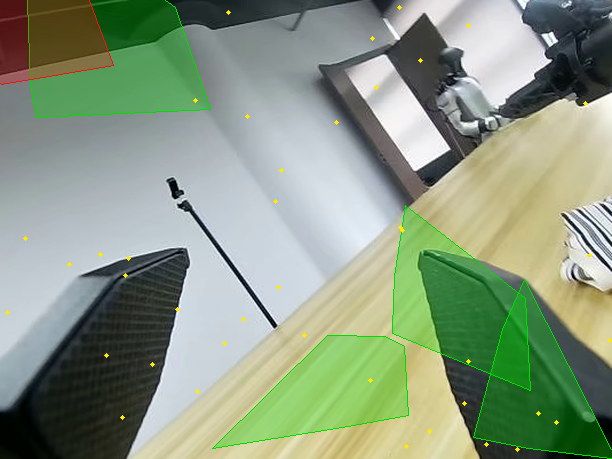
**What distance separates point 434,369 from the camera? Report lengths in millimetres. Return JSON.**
{"answer_mm": 383}

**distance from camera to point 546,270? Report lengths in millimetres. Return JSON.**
{"answer_mm": 417}

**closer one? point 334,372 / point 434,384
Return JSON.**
{"answer": "point 434,384"}

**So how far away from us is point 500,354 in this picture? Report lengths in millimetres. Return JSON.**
{"answer_mm": 60}

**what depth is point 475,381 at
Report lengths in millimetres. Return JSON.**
{"answer_mm": 68}

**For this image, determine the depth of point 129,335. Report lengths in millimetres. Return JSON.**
{"answer_mm": 71}

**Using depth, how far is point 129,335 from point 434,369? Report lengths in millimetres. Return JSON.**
{"answer_mm": 385}

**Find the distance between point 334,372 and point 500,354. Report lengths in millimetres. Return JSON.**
{"answer_mm": 510}

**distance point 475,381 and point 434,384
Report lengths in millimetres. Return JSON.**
{"answer_mm": 337}

